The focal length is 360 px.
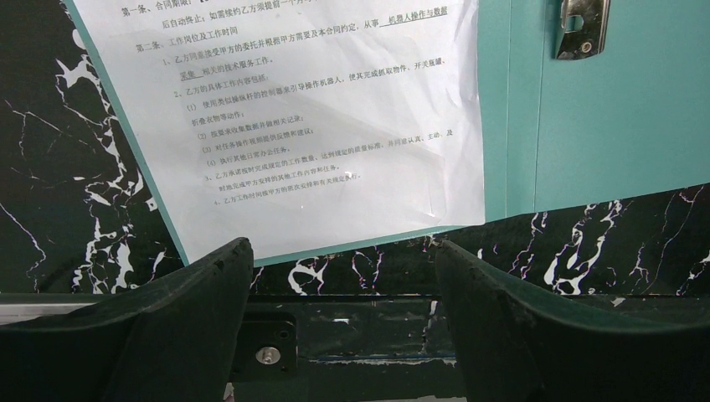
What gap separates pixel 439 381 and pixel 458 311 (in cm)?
25.7

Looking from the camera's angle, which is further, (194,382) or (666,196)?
(666,196)

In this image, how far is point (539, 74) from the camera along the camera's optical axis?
0.718ft

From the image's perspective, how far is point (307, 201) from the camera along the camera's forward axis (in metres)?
0.24

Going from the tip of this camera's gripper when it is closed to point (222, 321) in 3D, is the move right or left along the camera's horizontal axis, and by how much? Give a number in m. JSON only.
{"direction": "left", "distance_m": 0.038}

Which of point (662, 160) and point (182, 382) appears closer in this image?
point (182, 382)

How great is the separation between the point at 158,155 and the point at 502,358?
0.21 metres

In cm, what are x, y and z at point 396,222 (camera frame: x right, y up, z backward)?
(3.4, -1.3, -25.6)

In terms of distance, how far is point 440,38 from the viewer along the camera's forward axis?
0.20 metres

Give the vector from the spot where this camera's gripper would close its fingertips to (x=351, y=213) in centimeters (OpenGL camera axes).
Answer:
(0.4, 1.1, -10.1)

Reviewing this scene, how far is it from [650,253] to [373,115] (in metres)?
0.26

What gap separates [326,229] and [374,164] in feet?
0.19

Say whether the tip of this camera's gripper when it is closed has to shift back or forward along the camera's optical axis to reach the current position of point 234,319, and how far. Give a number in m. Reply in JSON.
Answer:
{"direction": "back", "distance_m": 0.021}

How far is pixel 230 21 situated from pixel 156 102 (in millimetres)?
64

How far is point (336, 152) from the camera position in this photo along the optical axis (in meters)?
0.23

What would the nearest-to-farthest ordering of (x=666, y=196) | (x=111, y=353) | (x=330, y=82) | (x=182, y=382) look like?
(x=111, y=353) → (x=182, y=382) → (x=330, y=82) → (x=666, y=196)

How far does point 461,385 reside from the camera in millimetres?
343

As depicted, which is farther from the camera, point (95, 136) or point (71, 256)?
point (71, 256)

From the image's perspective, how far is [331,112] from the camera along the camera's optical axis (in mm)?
218

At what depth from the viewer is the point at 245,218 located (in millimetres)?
244

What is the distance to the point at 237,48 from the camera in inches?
7.80

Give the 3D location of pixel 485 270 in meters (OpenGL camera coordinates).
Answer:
(0.041, -0.020, -0.108)

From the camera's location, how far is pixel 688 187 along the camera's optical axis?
0.876 feet

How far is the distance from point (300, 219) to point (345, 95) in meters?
0.09

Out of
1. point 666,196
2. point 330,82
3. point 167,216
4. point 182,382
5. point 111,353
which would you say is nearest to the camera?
point 111,353

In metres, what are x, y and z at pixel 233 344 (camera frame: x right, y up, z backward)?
(-0.041, -0.050, -0.129)

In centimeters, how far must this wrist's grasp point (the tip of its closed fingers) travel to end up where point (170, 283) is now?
7.0
